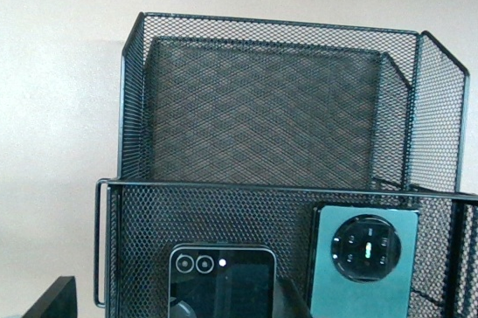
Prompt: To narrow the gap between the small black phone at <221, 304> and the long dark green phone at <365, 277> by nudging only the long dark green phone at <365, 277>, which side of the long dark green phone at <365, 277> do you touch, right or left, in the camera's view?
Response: right

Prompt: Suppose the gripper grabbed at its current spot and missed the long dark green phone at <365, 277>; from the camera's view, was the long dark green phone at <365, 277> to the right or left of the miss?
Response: right

